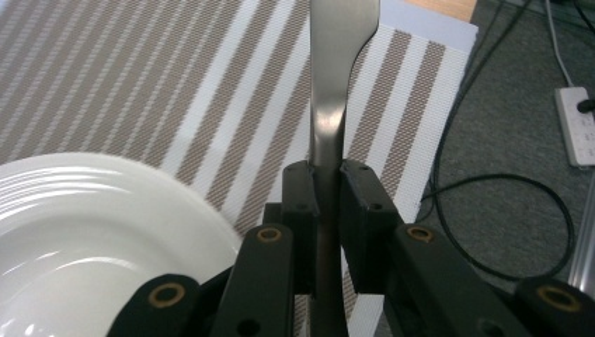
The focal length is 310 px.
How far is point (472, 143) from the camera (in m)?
0.874
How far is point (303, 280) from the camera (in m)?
0.079
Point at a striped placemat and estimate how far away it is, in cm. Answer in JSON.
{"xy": [164, 83], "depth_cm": 19.2}
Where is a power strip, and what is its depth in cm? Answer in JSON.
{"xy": [577, 122], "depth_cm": 83.0}
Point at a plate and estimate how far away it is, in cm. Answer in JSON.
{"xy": [105, 226], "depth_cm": 15.4}
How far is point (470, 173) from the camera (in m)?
0.856
